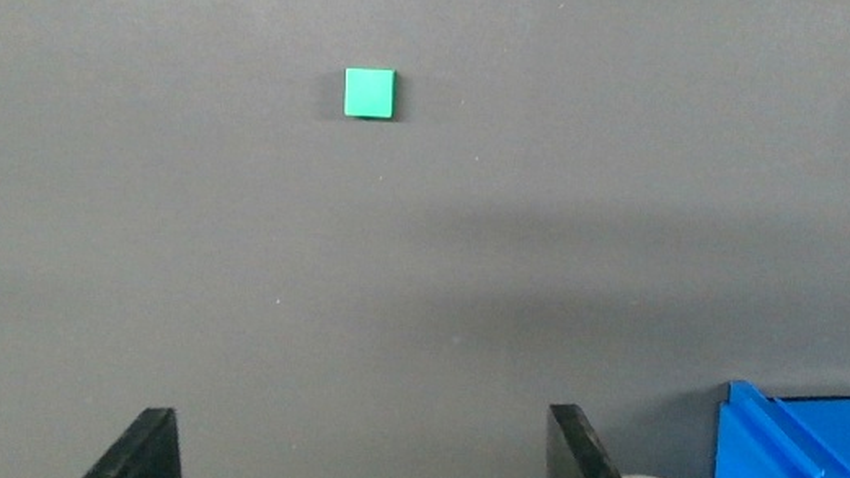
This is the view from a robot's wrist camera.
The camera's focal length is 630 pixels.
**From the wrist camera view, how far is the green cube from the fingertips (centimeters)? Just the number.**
35.2

